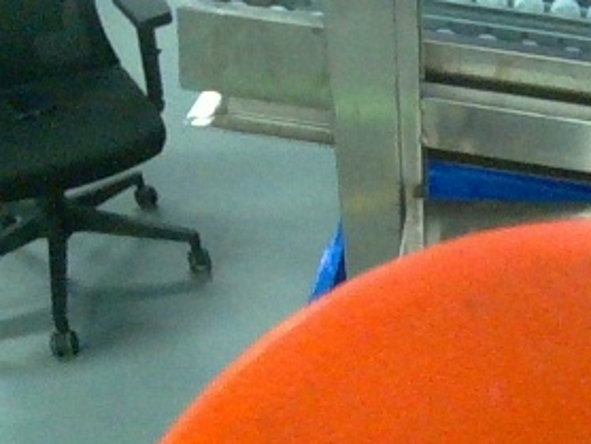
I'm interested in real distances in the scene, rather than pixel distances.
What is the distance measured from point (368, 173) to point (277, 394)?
583 millimetres

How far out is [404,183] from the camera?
655 millimetres

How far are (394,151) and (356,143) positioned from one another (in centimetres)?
2.9

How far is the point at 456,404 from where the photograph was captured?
0.233ft

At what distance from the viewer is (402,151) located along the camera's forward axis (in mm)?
641

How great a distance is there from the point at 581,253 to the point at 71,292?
200.5cm

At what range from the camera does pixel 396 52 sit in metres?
0.600

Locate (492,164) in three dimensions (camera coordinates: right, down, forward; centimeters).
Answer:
(15.4, -4.5, 66.1)

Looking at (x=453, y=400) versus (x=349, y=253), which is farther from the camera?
(x=349, y=253)

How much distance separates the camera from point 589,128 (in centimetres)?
61.1

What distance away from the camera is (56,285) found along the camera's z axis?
1836 millimetres

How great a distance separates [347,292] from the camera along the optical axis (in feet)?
0.261

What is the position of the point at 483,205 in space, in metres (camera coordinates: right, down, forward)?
(0.141, -0.013, 0.632)

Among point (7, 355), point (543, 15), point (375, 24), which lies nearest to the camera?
point (375, 24)

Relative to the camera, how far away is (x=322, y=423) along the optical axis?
73 millimetres

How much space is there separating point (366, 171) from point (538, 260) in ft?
1.902

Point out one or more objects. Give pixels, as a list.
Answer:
- black office chair (7,77)

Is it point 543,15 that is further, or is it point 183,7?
point 543,15
